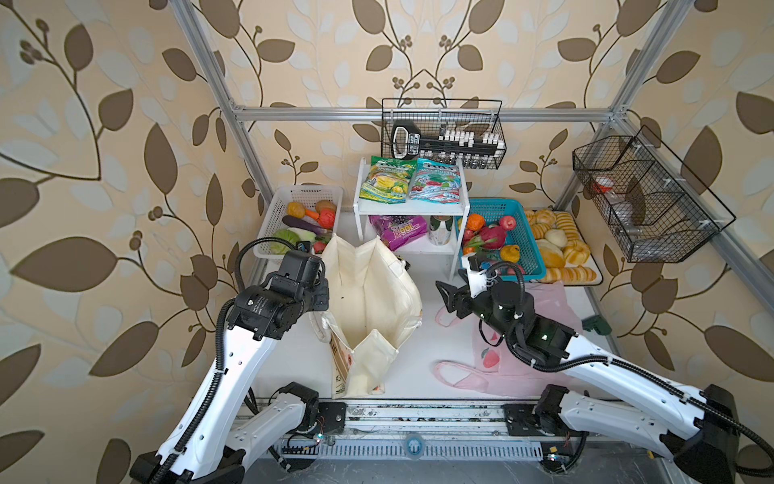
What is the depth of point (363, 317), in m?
0.917
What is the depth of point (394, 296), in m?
0.783
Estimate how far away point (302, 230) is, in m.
1.094
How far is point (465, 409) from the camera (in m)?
0.774
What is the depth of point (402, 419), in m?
0.764
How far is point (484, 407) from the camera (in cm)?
77.8
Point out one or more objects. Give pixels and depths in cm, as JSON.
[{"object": "brown potato", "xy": [295, 209], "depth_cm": 114.0}, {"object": "red tomato", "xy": [327, 218], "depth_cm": 109.1}, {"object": "orange fruit", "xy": [475, 221], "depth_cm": 104.8}, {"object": "pink dragon fruit", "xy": [494, 237], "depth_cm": 102.8}]
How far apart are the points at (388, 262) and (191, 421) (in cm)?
48.0
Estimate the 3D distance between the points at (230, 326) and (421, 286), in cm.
41.1
